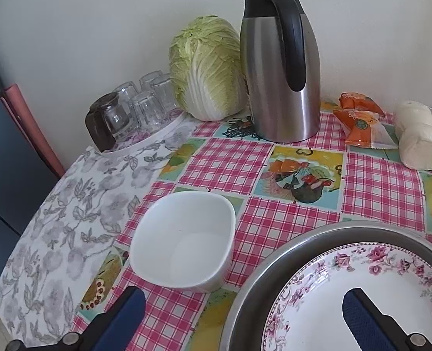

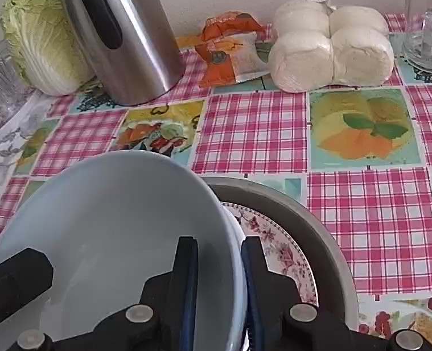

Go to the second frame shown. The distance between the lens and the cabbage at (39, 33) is 16.9 in.
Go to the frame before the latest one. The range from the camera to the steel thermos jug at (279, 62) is 12.1 in.
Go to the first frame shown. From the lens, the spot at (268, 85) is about 13.3 in away.
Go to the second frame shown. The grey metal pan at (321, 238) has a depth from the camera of 9.1 in.
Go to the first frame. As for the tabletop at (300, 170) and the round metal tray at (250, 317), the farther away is the tabletop.
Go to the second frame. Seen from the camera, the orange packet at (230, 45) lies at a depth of 16.9 in.
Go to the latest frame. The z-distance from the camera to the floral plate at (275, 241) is 9.9 in.
